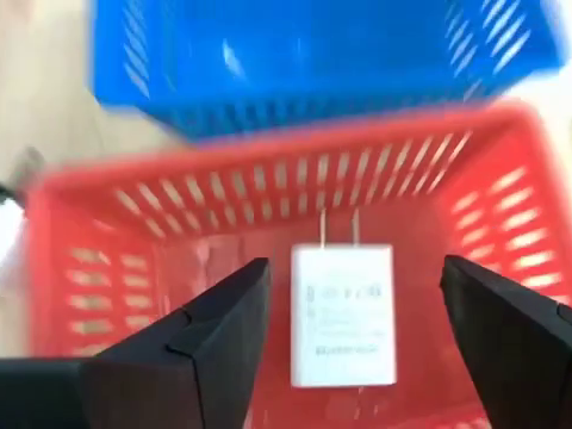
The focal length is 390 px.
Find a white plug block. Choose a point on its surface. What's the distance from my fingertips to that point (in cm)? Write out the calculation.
Where the fingertips would meet: at (365, 277), depth ≈ 10.9 cm
White plug block: at (342, 287), depth ≈ 13.9 cm
Ahead = object depth − fingertip depth = 13.9 − 10.9 = 3.0 cm
Right of the fingertips ≈ -0.5 cm
Down from the fingertips ≈ 0.9 cm
Straight-line distance = √(ahead² + right² + down²) = √(3.0² + (-0.5)² + 0.9²) = 3.2 cm
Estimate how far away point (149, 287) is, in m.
0.149
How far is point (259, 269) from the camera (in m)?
0.096
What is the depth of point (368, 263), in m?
0.141
